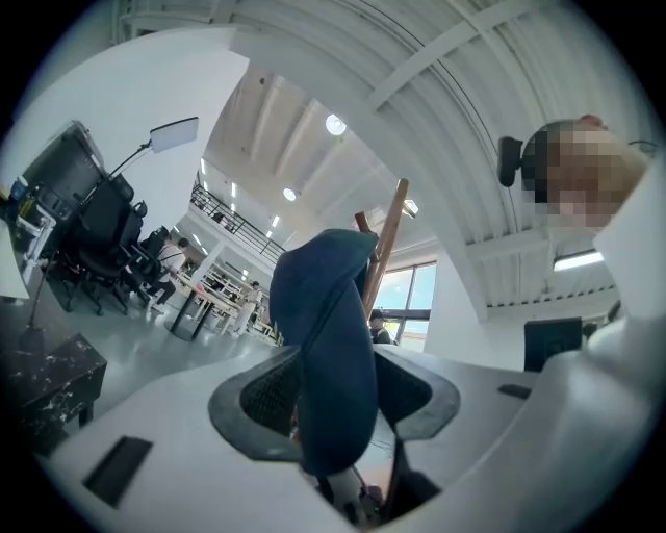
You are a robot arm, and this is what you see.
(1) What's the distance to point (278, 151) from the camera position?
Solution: 489.6 cm
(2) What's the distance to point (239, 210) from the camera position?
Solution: 605.9 cm
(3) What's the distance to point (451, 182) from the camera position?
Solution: 129.0 cm
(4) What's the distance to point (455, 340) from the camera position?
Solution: 303.1 cm
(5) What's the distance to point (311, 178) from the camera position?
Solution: 541.6 cm
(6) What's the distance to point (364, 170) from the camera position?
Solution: 441.5 cm
